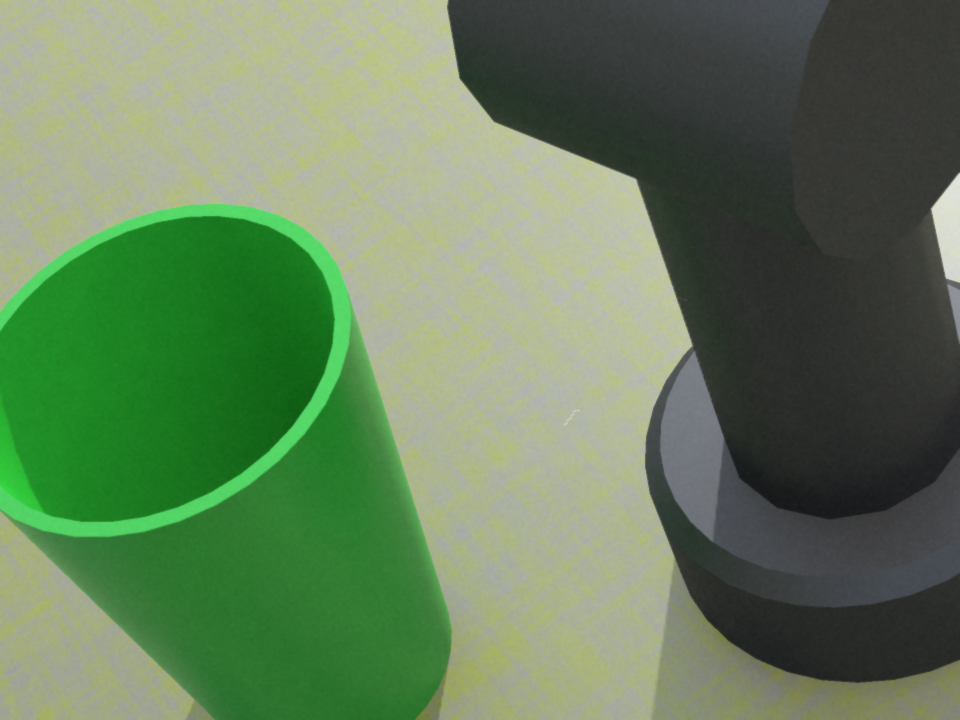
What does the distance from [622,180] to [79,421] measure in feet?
0.52

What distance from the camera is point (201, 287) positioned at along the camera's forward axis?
1.541ft

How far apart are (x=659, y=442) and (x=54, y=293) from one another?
120mm

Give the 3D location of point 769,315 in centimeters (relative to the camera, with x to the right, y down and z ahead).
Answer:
(4.9, -0.7, 41.0)

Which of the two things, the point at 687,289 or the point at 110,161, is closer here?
the point at 687,289

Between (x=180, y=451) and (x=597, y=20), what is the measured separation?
16.4 cm

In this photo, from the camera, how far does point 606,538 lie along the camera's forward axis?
510 millimetres

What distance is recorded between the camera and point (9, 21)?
0.68 meters

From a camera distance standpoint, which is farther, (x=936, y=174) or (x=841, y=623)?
(x=841, y=623)

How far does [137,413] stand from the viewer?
0.48 metres

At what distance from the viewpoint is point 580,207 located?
1.875 feet

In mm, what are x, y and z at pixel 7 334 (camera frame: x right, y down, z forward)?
(-88, -5, 454)

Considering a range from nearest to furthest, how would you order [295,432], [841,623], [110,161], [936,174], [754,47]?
[754,47] → [936,174] → [295,432] → [841,623] → [110,161]

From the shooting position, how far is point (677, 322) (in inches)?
21.31

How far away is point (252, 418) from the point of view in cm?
49.4

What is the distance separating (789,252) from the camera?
39.7 centimetres

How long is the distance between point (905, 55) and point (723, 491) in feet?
0.41

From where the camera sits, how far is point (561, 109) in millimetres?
382

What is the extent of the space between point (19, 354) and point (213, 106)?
0.19 m

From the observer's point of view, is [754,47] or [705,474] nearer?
[754,47]

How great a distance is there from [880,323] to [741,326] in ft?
0.08

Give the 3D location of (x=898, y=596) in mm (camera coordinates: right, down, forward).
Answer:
(76, 43, 445)

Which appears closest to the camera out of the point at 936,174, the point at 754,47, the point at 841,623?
the point at 754,47
